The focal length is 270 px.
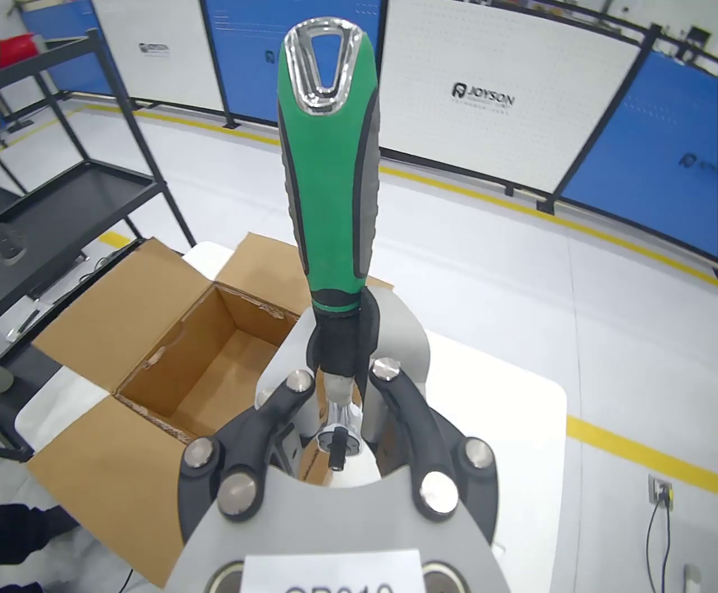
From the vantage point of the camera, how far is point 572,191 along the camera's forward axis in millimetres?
1935

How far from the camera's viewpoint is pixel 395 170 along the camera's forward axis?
2.266 metres

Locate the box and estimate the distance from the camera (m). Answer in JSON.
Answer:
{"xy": [84, 336], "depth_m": 0.360}

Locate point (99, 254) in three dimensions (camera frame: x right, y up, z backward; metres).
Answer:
(-1.512, 0.250, -1.567)

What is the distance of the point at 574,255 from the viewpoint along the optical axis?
177.1cm

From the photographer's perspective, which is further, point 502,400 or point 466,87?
point 466,87

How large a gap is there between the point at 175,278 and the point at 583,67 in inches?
91.65

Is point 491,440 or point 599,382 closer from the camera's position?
point 491,440

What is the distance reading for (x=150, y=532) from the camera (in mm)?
261

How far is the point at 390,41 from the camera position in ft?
5.787

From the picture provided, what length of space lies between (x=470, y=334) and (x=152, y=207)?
7.094ft

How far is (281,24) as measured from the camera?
185.9 centimetres

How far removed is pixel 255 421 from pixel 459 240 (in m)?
1.911

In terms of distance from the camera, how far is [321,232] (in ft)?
0.273

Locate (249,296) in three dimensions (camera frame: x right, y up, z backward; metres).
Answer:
(-0.179, -0.002, -0.472)

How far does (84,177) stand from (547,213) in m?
2.639

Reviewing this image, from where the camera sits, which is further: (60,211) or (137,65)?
(137,65)

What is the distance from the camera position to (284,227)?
5.819 ft
